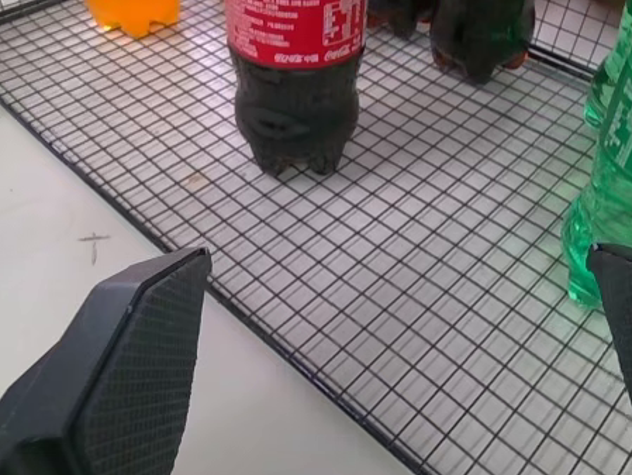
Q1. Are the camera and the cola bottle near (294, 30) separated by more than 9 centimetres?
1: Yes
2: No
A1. 1

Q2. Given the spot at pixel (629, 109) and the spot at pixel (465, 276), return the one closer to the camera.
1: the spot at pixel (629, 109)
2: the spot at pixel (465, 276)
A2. 1

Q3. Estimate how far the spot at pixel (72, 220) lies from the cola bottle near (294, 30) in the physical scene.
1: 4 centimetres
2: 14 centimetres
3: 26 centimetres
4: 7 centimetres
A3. 2

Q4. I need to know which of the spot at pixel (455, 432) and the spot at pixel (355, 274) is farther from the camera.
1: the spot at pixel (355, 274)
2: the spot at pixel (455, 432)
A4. 1

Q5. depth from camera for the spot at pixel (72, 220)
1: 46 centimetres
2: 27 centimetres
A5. 2

